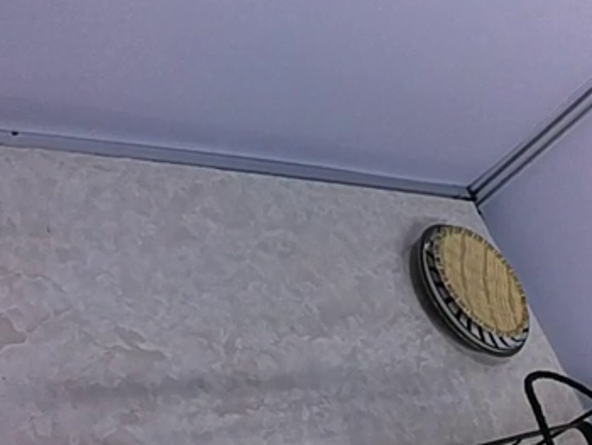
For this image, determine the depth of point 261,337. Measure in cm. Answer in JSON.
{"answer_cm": 57.1}
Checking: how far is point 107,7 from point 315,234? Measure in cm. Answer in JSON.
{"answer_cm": 35.5}
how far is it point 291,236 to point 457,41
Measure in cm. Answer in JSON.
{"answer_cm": 31.1}
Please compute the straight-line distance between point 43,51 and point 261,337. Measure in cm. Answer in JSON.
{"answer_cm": 34.0}
